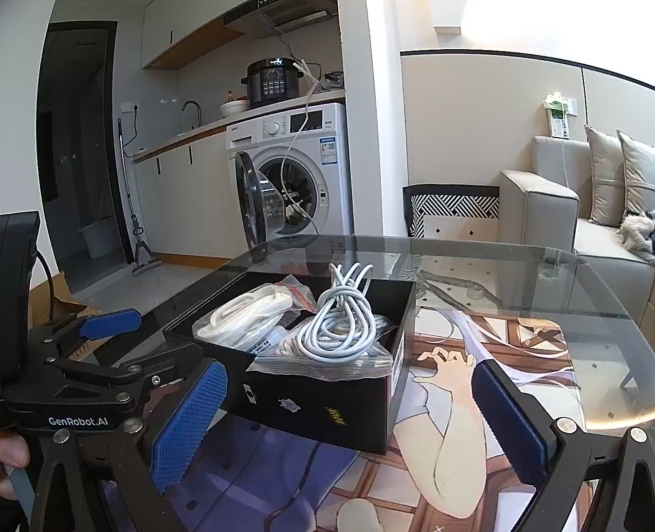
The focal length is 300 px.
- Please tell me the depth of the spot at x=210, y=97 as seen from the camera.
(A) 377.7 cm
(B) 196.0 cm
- (B) 196.0 cm
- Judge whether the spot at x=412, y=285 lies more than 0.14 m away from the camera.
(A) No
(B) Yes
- (B) Yes
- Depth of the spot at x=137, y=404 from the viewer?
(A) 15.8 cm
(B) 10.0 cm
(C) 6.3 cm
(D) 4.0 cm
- (B) 10.0 cm
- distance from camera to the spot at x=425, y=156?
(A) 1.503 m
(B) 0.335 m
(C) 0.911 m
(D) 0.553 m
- (A) 1.503 m
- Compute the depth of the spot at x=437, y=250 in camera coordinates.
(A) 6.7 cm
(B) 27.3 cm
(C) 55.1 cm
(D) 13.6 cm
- (C) 55.1 cm
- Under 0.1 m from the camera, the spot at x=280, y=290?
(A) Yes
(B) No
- (B) No
